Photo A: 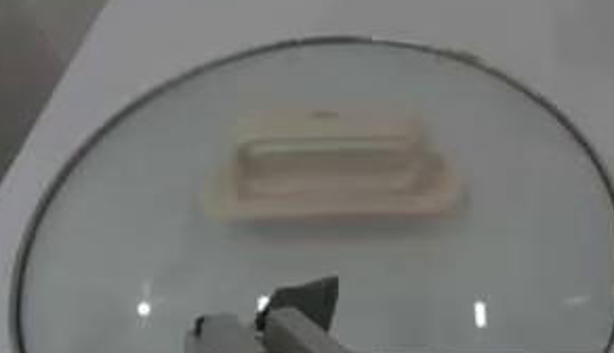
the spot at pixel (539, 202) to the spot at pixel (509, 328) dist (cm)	7.4
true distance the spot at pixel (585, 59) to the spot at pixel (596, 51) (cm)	1.2
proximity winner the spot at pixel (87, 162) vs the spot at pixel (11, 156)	spot at pixel (87, 162)
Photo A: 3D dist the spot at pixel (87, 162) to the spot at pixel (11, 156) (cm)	60.9
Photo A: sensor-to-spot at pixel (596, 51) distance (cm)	42.8
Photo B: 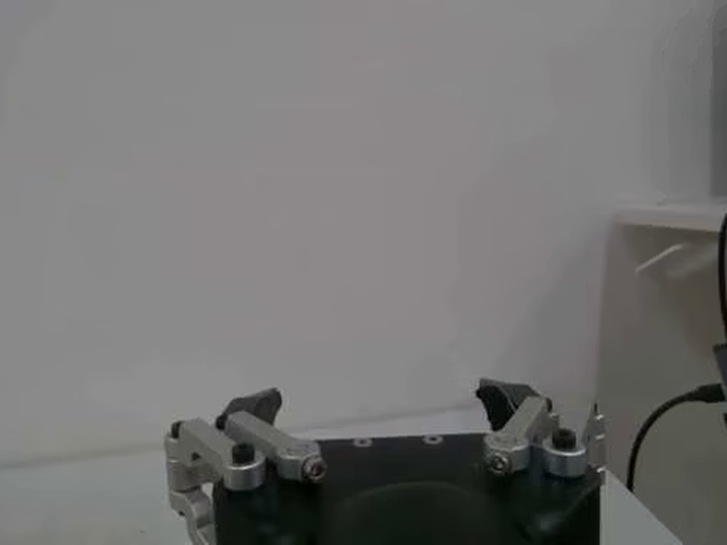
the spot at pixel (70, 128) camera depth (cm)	49.9
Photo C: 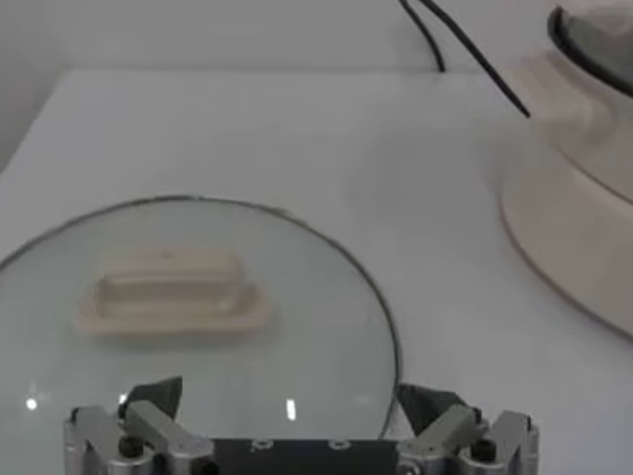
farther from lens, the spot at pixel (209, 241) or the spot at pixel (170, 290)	spot at pixel (209, 241)
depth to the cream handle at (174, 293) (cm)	31.0
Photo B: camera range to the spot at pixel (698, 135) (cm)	53.7
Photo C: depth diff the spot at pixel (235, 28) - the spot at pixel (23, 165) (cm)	15.7
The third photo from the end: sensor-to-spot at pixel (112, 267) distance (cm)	34.0
